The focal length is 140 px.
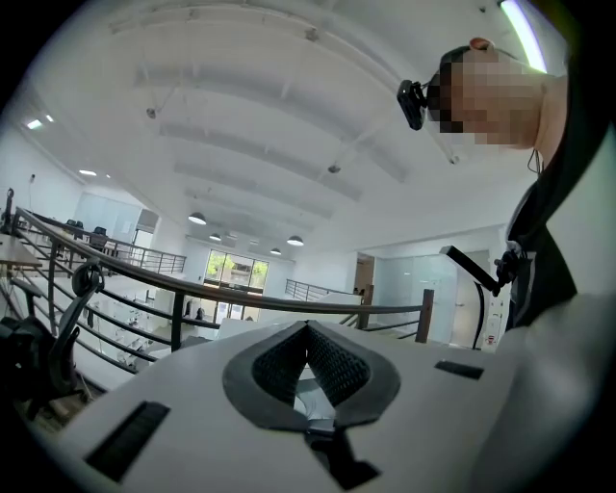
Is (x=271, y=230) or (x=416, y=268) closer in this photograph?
(x=416, y=268)

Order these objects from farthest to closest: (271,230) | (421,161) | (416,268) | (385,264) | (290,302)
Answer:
(271,230) → (385,264) → (416,268) → (421,161) → (290,302)

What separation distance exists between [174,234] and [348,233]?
6.890 meters

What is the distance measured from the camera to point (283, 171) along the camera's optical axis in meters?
3.594

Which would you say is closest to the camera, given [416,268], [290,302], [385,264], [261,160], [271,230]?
[290,302]

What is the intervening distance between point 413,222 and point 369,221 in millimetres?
1215

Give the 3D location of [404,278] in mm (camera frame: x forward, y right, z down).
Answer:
(4166, 3131, 1015)

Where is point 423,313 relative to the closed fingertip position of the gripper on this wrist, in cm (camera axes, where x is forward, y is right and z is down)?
(174.3, 184.7, 100.4)

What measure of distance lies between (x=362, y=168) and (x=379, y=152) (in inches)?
25.04

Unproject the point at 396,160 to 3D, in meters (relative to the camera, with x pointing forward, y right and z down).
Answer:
(2.445, 1.792, -1.776)

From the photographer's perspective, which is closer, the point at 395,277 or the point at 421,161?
the point at 421,161

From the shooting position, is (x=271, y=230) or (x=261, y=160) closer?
(x=261, y=160)

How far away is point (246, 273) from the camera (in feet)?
22.511

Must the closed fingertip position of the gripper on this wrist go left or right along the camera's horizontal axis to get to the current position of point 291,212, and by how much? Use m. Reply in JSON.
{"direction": "left", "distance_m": 0.651}

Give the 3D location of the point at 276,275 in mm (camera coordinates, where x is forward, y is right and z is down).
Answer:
(7316, -1600, 1463)

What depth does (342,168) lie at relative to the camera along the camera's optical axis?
10.435 feet

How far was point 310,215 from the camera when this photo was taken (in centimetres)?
548.1

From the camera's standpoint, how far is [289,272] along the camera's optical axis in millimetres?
7531

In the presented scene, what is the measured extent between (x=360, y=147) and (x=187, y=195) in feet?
19.457

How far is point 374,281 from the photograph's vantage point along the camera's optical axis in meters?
4.812

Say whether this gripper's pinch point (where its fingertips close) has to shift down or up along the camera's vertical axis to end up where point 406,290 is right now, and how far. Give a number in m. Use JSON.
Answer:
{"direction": "down", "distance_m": 1.310}

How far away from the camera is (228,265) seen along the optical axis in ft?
21.397

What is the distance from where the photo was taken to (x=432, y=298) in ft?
6.335

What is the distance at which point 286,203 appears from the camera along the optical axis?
4707 millimetres

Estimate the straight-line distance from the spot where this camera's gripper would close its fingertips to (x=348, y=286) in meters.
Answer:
4.644

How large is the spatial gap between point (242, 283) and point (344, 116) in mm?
7257

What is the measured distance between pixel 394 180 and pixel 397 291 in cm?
341.6
